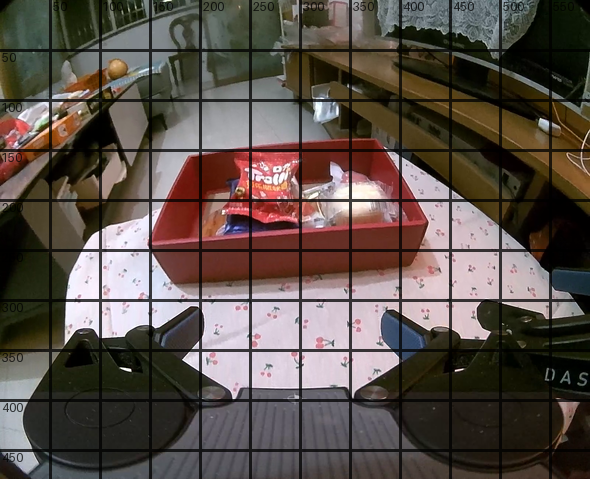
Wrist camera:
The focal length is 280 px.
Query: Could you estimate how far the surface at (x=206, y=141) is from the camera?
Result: 125.9 centimeters
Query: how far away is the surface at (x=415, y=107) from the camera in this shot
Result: 50.8 centimeters
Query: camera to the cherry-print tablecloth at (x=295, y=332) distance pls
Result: 25.6 centimeters
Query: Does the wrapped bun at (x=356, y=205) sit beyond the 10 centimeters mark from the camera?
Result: Yes
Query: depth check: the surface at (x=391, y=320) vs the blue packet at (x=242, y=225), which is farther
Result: The blue packet at (x=242, y=225)
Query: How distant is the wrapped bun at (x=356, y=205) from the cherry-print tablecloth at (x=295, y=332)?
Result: 14.1 centimeters
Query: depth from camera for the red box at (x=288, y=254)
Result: 27.5 centimeters
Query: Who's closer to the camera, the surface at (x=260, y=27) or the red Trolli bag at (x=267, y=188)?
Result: The red Trolli bag at (x=267, y=188)
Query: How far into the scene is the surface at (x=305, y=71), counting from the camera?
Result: 112.8 centimeters
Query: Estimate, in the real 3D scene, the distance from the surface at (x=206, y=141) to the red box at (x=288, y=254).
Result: 120.5 centimeters
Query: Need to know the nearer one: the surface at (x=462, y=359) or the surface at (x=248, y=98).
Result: The surface at (x=462, y=359)
